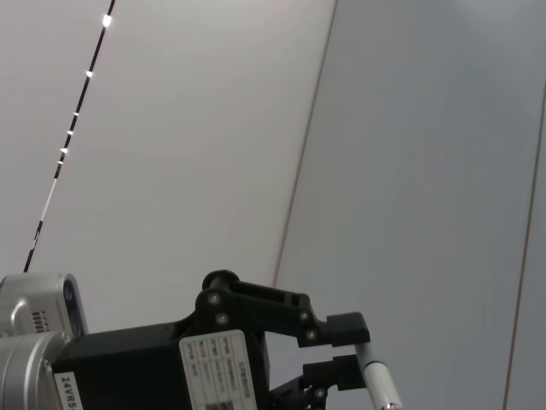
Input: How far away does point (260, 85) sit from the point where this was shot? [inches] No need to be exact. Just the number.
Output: 33
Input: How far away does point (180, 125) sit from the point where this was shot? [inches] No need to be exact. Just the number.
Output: 31
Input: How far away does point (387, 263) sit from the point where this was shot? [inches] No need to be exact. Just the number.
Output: 25
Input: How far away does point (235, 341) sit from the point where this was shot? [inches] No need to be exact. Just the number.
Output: 8
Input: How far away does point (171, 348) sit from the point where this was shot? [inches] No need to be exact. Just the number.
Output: 8
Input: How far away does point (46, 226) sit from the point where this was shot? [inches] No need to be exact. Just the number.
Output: 27
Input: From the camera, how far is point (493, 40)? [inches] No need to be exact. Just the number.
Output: 24
